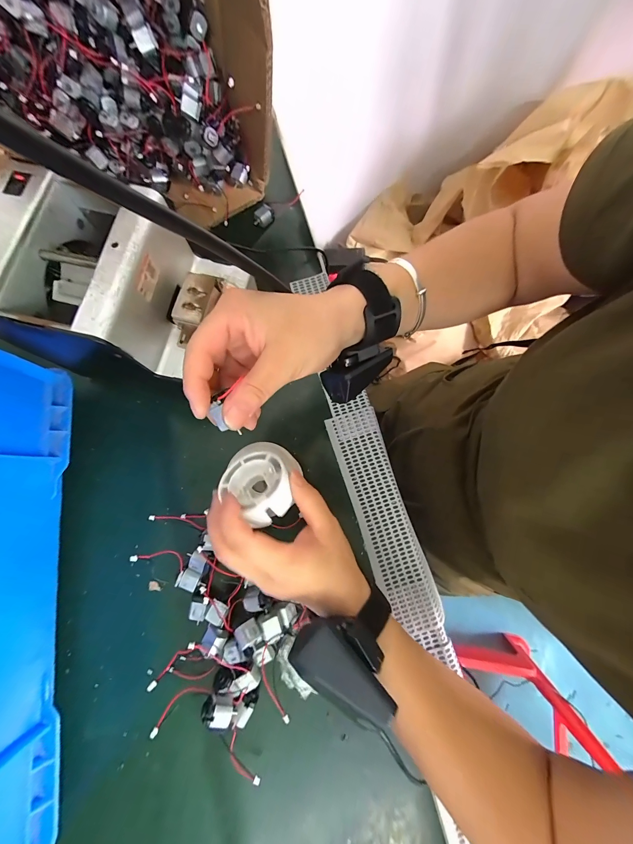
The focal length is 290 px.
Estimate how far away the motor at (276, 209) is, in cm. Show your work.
Edge pixels: (255, 226), (302, 189)
Real span ≈ 7.8 cm
Span in pixels = √((302 - 255)² + (226 - 189)²) = 60 px
Distance = focal length × real span / span in pixels = 290 × 7.8 / 60 = 37.7 cm
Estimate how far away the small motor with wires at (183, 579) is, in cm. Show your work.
Edge pixels: (131, 555), (195, 591)
Real span ≈ 6.8 cm
Span in pixels = √((195 - 131)² + (591 - 555)²) = 73 px
Distance = focal length × real span / span in pixels = 290 × 6.8 / 73 = 27.0 cm
